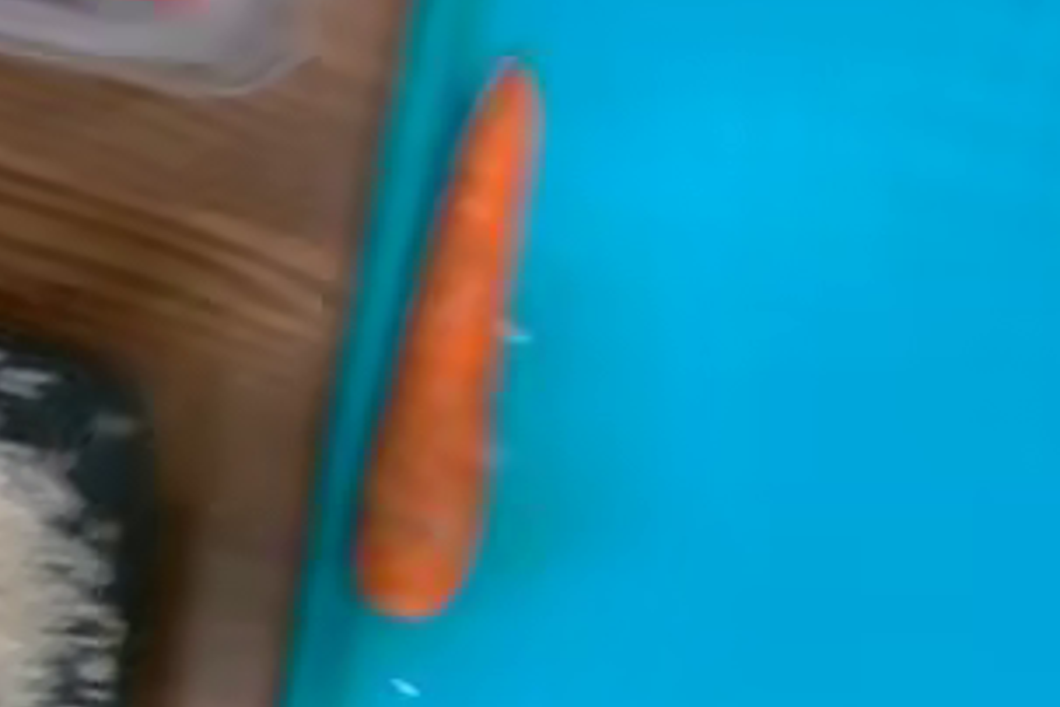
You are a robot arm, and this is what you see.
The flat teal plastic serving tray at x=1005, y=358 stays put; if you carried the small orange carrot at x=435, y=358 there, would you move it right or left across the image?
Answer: right
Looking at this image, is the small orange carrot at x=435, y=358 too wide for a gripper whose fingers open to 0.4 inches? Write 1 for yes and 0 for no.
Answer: 1
